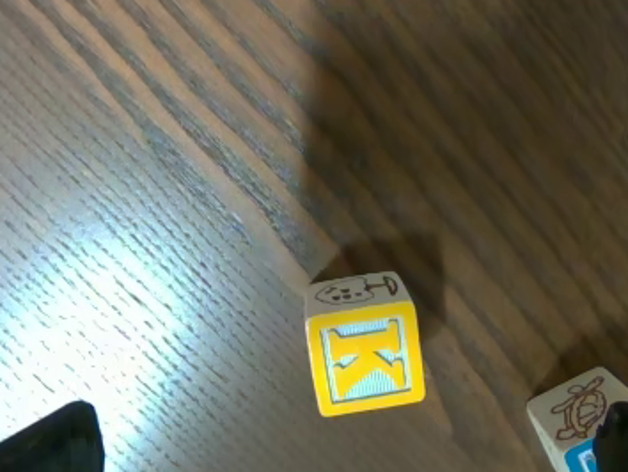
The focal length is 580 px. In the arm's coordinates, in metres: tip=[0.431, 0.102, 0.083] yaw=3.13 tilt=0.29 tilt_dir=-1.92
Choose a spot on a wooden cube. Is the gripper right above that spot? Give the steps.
Wooden cube: pixel (362, 327)
Where the gripper would land: (319, 320)
Offset right in the picture ≈ 0.012 m
Offset up in the picture ≈ -0.002 m
Picture right, in the arm's axes = (cos(yaw), sin(yaw)) = (cos(3.13), sin(3.13)) = (-1.000, 0.012)
Picture up, in the arm's axes = (-sin(yaw), cos(yaw)) = (-0.012, -1.000)
Move = offset right × picture right + offset up × picture up = 0.012 × (-1.000, 0.012) + (-0.002) × (-0.012, -1.000) = (-0.012, 0.002) m
Goal = tip + move = (0.431, 0.102) + (-0.012, 0.002) = (0.419, 0.104) m
Distance to move = √((-0.012)² + 0.002²) = 0.012 m
Lined up (within 0.02 m)? 0.012 < 0.02, so yes
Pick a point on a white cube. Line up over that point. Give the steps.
White cube: pixel (566, 410)
Where the gripper would land: (319, 320)
Offset right in the picture ≈ 0.079 m
Offset up in the picture ≈ -0.038 m
Picture right, in the arm's axes = (cos(yaw), sin(yaw)) = (cos(3.13), sin(3.13)) = (-1.000, 0.012)
Picture up, in the arm's axes = (-sin(yaw), cos(yaw)) = (-0.012, -1.000)
Move = offset right × picture right + offset up × picture up = 0.079 × (-1.000, 0.012) + (-0.038) × (-0.012, -1.000) = (-0.079, 0.039) m
Goal = tip + move = (0.431, 0.102) + (-0.079, 0.039) = (0.352, 0.141) m
Distance to move = √((-0.079)² + 0.039²) = 0.088 m
Lined up before the move (within 0.02 m)? 0.088 ≥ 0.02, so no
